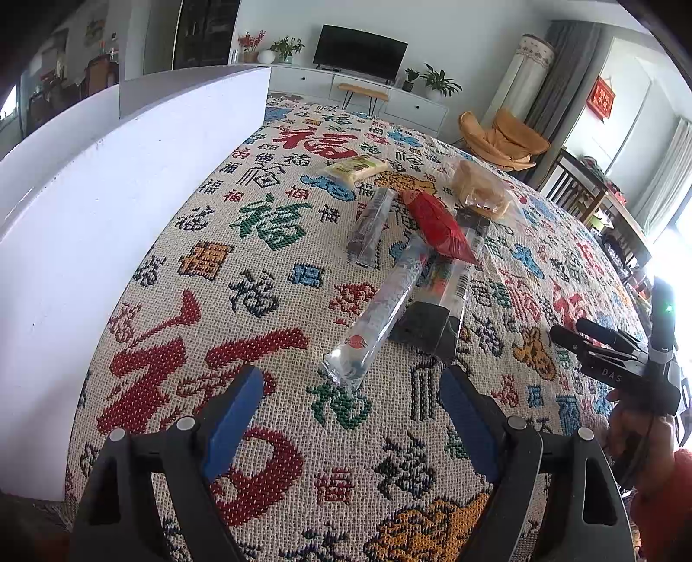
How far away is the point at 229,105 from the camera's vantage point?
0.203 metres

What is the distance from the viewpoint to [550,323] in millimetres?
227

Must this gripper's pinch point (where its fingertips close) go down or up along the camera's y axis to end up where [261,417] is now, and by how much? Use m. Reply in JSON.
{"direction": "down", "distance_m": 0.025}

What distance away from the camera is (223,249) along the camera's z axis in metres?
0.175

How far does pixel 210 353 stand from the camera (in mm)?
130

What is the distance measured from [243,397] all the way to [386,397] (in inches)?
3.30

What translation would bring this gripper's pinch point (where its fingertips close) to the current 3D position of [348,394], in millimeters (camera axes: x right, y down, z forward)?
(0, 18, 8)

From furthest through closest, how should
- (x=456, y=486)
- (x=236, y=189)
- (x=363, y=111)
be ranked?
(x=363, y=111), (x=236, y=189), (x=456, y=486)

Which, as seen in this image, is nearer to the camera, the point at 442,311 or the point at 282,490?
the point at 282,490

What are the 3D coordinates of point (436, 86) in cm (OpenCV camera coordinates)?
(86.0, -210.9, 192.8)

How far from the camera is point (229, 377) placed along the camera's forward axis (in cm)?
12.6

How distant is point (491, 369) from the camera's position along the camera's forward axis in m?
0.171

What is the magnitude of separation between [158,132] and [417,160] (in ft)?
1.213

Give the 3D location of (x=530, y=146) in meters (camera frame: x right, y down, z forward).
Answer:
(1.591, -1.329, 1.657)

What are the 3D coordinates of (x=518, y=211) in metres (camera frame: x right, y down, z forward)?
(0.300, -0.153, 0.386)

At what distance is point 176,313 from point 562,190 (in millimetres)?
2615

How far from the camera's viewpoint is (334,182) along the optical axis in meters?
0.262

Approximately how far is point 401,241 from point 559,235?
0.424 metres

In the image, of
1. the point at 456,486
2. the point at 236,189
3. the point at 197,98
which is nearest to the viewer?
the point at 456,486

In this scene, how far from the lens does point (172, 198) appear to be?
6.74 inches

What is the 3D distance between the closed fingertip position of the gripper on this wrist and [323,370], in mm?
20

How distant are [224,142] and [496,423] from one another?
0.320m

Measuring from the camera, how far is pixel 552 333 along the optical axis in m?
0.210

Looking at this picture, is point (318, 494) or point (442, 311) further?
point (442, 311)

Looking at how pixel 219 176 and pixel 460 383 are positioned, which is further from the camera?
pixel 219 176

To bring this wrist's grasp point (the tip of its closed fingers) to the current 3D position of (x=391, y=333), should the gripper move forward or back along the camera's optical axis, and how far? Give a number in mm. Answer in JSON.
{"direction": "forward", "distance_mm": 38}

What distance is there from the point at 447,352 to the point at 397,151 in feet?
1.159
